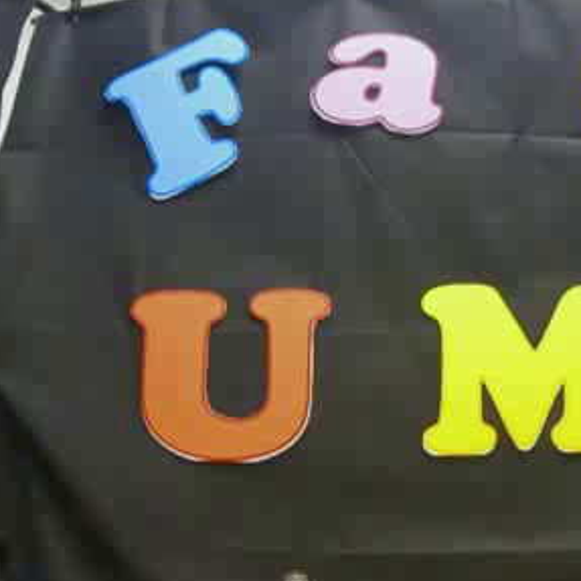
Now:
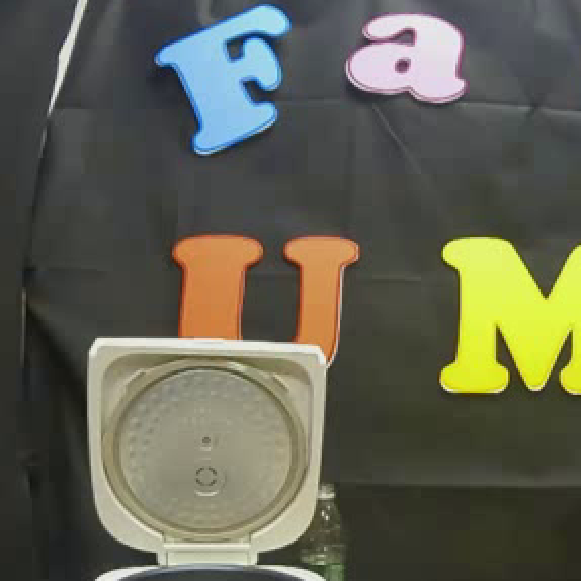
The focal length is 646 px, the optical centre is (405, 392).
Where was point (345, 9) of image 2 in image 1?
[309, 30]
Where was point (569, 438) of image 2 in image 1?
[562, 500]
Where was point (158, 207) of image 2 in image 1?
[115, 260]
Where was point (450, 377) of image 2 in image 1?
[433, 439]
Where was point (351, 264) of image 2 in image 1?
[322, 318]
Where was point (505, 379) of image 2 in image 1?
[492, 439]
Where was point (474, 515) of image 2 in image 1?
out of view
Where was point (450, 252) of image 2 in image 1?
[430, 300]
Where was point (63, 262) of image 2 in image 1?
[16, 322]
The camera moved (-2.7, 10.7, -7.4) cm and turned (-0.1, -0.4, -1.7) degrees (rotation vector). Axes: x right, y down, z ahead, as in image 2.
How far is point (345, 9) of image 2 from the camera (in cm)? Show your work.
In image 1: (309, 30)
Lens distortion: too large to triangulate
Estimated depth ~ 105.9 cm
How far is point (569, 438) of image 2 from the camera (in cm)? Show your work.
In image 1: (562, 500)
Lens distortion: too large to triangulate
Estimated depth ~ 103.1 cm
